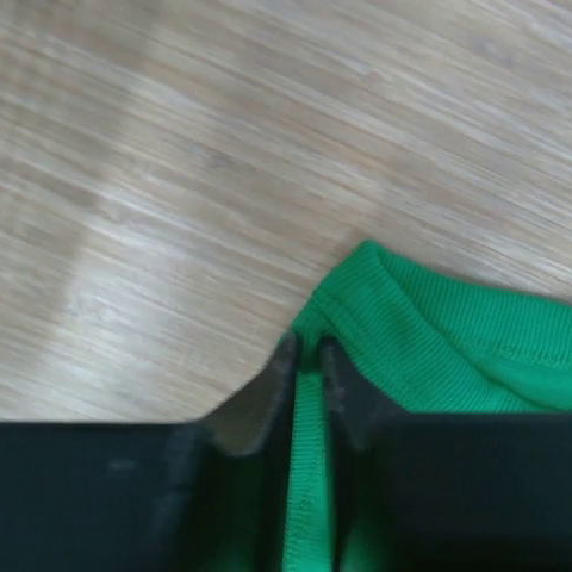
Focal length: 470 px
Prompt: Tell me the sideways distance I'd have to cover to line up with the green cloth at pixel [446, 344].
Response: 1.7 inches right

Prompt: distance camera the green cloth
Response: Approximately 6.0 inches

